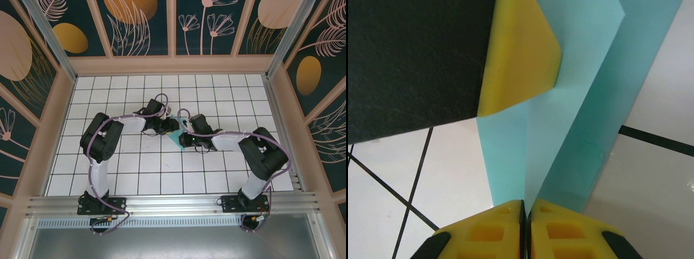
Robot, how far are your fingertips from the paper at (580,108)?
approx. 5 centimetres
